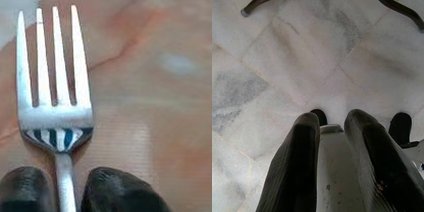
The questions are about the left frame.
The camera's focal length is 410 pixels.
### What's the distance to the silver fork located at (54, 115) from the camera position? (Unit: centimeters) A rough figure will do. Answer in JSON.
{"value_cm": 13}

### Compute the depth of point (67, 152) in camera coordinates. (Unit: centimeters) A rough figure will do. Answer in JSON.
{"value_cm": 12}

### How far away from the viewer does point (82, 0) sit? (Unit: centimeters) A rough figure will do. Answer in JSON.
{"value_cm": 19}

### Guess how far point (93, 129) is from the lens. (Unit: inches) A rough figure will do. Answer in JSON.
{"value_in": 5}

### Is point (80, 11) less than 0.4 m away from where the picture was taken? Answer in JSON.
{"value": true}

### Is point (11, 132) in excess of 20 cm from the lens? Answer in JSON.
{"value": false}

